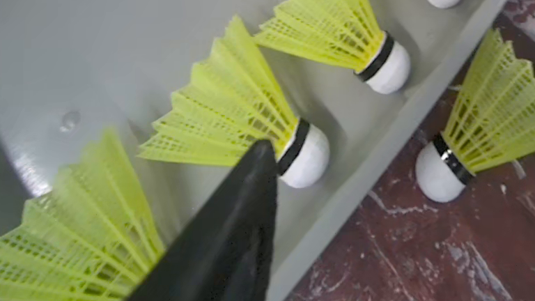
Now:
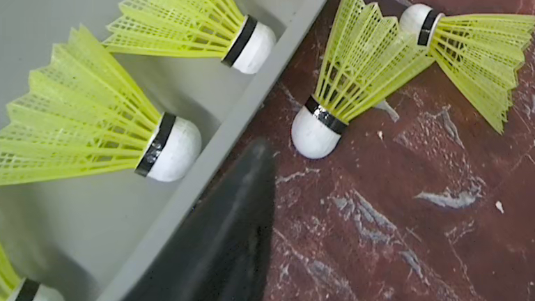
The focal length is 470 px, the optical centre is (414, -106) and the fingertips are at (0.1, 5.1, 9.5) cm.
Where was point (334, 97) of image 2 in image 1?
[459, 137]
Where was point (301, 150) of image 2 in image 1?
[422, 187]
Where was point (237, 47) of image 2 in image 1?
[374, 65]
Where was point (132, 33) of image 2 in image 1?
[280, 35]
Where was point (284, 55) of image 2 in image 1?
[434, 96]
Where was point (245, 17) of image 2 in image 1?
[384, 35]
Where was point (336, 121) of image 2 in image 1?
[464, 170]
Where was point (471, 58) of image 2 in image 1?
out of view
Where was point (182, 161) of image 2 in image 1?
[312, 173]
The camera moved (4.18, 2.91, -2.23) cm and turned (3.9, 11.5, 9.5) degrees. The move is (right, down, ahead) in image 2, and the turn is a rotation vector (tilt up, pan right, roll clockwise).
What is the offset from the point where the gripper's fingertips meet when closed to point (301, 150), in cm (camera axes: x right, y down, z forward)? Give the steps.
Match in image 1: (422, 187)
Lens distortion: small
Without the rotation = (422, 187) rotated by (-3.9, -11.5, -9.5) degrees = (379, 238)
Shift in y = 238 - 150 = 88 px
Pixels from centre = 238 - (-106) = 344 px
Depth = (focal length · move down - pixels from centre · move ahead) / shift = (470 · 2.91 - 344 · (-2.23)) / 88 = (1367.7 - (-767.12)) / 88 = 2134.82 / 88 = 24.3 cm
Right of the camera ≈ -5.8 cm
Down from the camera ≈ 12.3 cm
Offset = (right, down, depth) - fingertips = (-5.8, 12.3, 24.3) - (0.1, 5.1, 9.5) = (-5.9, 7.2, 14.8) cm
If I closed now, would that point be between the fingertips? no
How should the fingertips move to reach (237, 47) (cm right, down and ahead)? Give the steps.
Match in image 1: (374, 65)
Lens distortion: small
Without the rotation = (374, 65) rotated by (-3.9, -11.5, -9.5) degrees = (308, 121)
Shift in y = 121 - 47 = 74 px
Pixels from centre = 121 - (-106) = 227 px
Depth = (focal length · move down - pixels from centre · move ahead) / shift = (470 · 2.91 - 227 · (-2.23)) / 74 = (1367.7 - (-506.21)) / 74 = 1873.91 / 74 = 25.3 cm
Right of the camera ≈ -9.6 cm
Down from the camera ≈ 7.7 cm
Offset = (right, down, depth) - fingertips = (-9.6, 7.7, 25.3) - (0.1, 5.1, 9.5) = (-9.7, 2.6, 15.8) cm
If I closed now, would that point be between the fingertips? no
